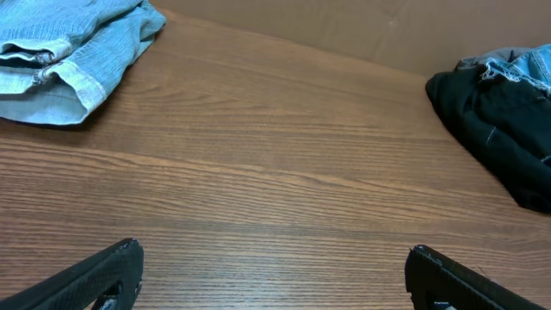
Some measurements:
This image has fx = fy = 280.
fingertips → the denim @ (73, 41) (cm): 30
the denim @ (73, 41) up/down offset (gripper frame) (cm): up 5
